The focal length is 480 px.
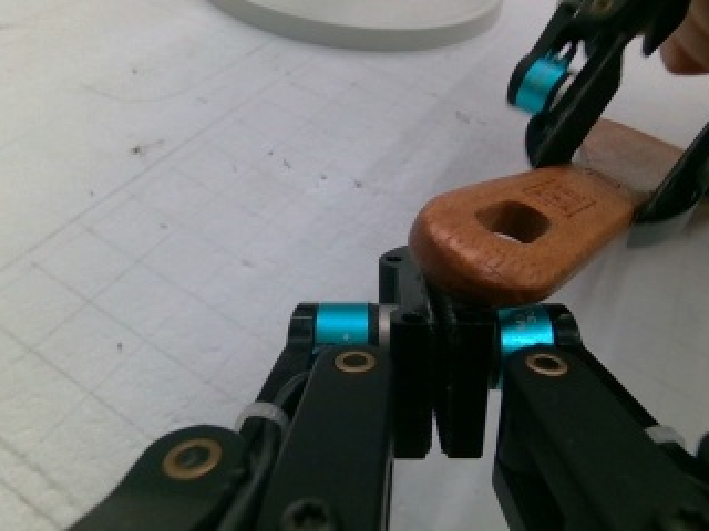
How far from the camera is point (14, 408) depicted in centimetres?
13.0

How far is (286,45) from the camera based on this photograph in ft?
0.840

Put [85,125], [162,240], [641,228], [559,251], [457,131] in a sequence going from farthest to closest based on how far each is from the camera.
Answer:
[457,131] → [85,125] → [162,240] → [641,228] → [559,251]

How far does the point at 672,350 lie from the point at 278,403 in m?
0.151

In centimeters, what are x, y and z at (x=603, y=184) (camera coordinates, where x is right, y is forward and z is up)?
(6.5, 12.2, 2.1)

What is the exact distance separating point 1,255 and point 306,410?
0.146m

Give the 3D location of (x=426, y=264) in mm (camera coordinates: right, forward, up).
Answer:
(13, 86, 0)

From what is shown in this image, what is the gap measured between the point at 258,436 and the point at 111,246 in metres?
0.126

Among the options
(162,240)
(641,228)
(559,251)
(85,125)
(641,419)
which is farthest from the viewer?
(85,125)

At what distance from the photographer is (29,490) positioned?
4.65 inches

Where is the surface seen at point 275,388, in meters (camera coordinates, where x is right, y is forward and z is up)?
(-0.012, 0.075, -0.019)

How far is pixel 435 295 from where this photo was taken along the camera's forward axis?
0.088 metres

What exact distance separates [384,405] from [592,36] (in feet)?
0.391

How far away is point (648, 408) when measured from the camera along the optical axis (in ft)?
0.479

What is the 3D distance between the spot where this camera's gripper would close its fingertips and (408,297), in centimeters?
2.8

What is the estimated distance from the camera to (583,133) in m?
0.126

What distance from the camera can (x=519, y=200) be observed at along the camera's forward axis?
0.302 ft

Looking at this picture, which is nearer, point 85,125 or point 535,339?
point 535,339

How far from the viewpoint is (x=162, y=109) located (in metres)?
0.213

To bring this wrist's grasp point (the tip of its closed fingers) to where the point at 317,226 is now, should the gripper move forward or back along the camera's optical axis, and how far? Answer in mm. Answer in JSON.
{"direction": "forward", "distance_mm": 66}

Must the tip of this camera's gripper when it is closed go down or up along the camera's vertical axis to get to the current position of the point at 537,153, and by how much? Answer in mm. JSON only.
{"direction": "up", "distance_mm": 37}

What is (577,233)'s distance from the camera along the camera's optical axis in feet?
0.289

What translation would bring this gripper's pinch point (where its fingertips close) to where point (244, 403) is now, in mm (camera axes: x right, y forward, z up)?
(-45, 23, -31)

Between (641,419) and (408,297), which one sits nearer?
(641,419)

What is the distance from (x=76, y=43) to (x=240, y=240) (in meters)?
0.152

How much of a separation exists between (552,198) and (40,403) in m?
0.138

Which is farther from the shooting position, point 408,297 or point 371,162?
point 371,162
